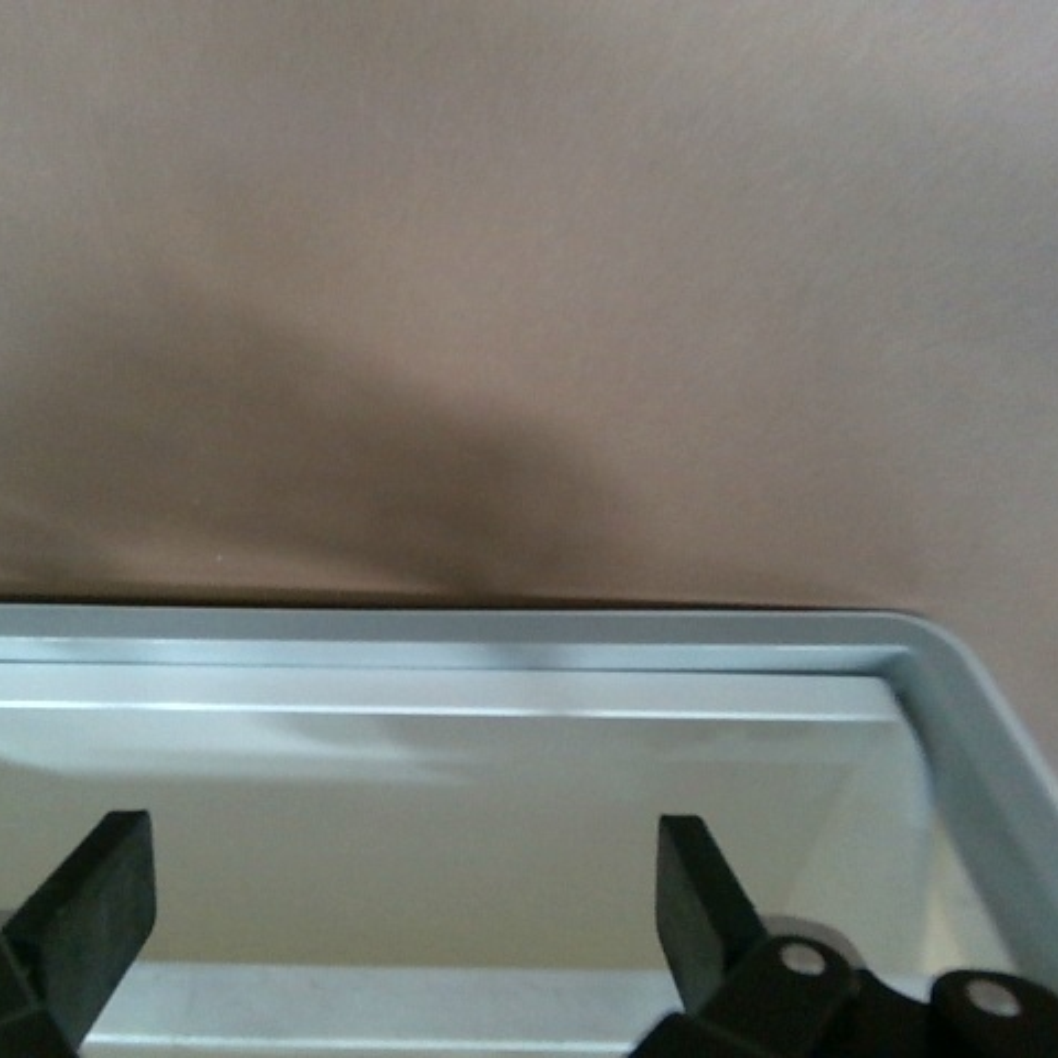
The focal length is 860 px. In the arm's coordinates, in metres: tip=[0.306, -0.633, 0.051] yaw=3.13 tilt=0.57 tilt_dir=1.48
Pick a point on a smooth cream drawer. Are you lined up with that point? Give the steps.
Smooth cream drawer: at (342, 818)
Where the gripper would land: (405, 861)
Gap right in the image ≈ -0.023 m
Gap up in the image ≈ -0.042 m (measured parallel to the ground, though from here the point appears above the landing spot)
Image right, in the arm's axes = (cos(yaw), sin(yaw)) = (cos(3.13), sin(3.13)) = (-1.000, 0.012)
Image up, in the arm's axes = (-sin(yaw), cos(yaw)) = (-0.012, -1.000)
Move = gap right × image right + gap up × image up = -0.023 × (-1.000, 0.012) + (-0.042) × (-0.012, -1.000) = (0.024, 0.042) m
New position = tip + move = (0.306, -0.633) + (0.024, 0.042) = (0.330, -0.591) m
Distance to move = √(0.024² + 0.042²) = 0.048 m
Lined up (within 0.02 m)? 0.048 ≥ 0.02, so no
